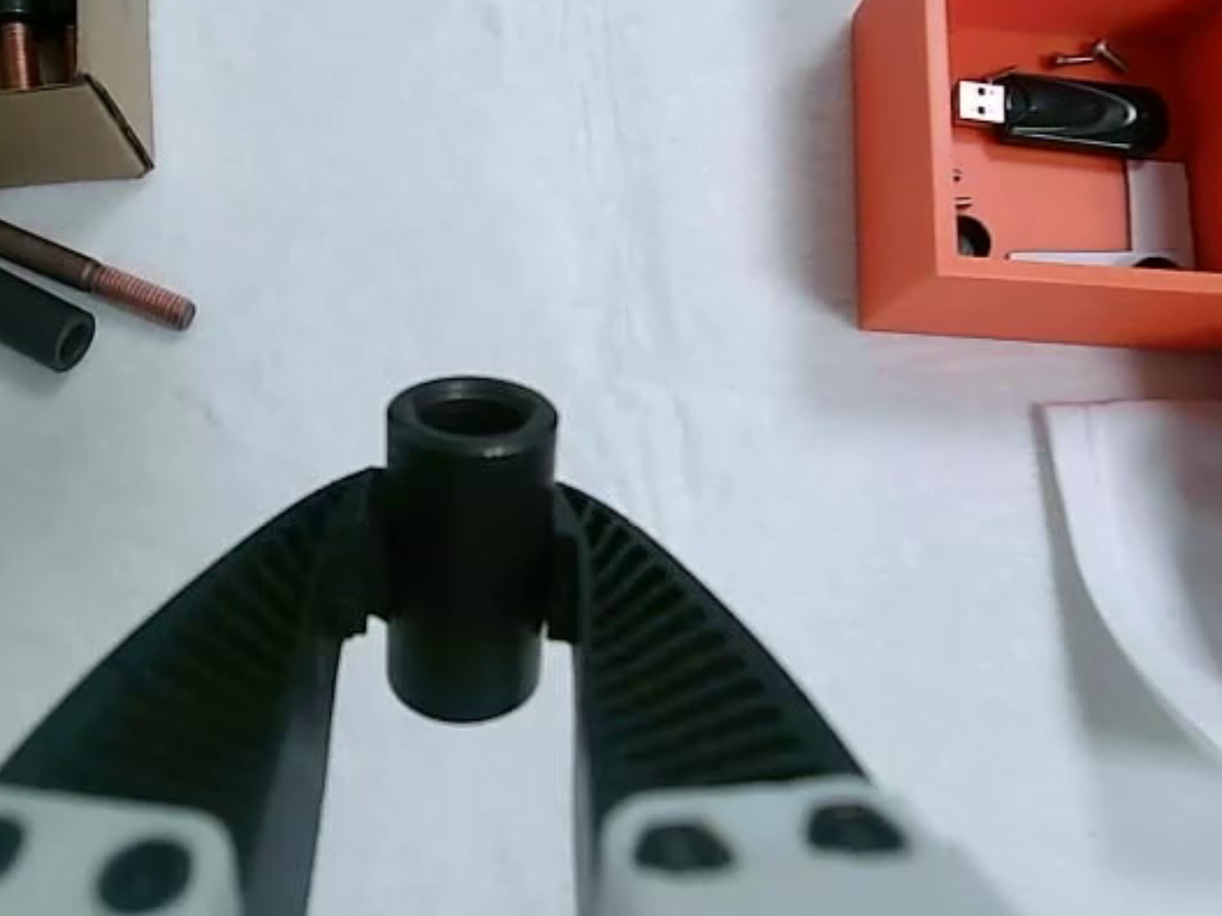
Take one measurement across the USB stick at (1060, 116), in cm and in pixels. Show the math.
Real size ~ 2.0 cm
Edge pixels: (1056, 146), (1065, 80)
Size in pixels = sqrt((1065 - 1056)**2 + (146 - 80)**2) = 67 px
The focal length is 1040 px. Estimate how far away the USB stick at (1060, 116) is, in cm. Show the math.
Distance = focal length * real size / size in pixels = 1040 * 2.0 / 67 = 31.0 cm
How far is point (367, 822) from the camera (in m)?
0.262
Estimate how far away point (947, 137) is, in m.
0.259
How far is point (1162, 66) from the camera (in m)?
0.313
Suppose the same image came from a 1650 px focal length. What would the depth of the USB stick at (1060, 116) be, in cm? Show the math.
Distance = focal length * real size / size in pixels = 1650 * 2.0 / 67 = 49.3 cm
